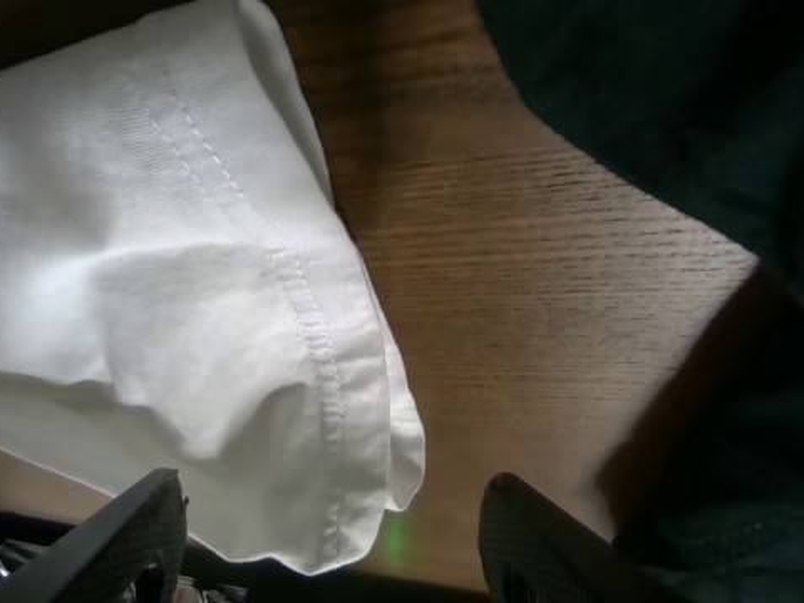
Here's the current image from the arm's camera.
(1) Move the jaws to point at the cloth @ 89,300: how far each way?
Solution: left: 0.060m; up: 0.015m
(2) Distance from the jaw tips to the cloth @ 89,300 along the approach axis?
Solution: 0.050m
